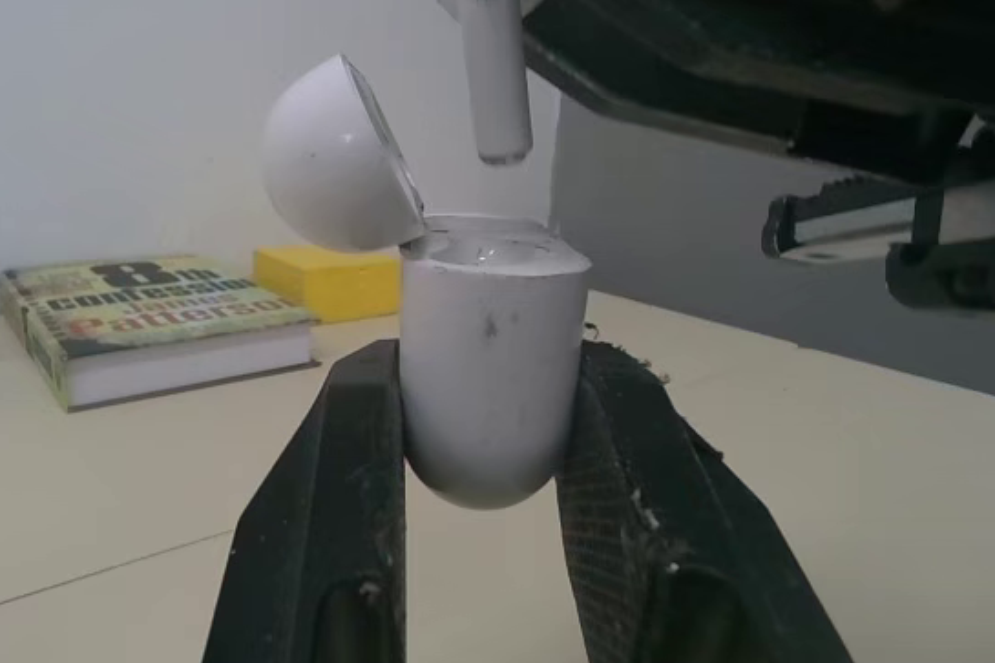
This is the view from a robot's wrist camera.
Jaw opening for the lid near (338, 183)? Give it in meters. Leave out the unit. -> 0.014
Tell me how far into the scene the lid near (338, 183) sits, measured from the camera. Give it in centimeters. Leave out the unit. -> 7.1
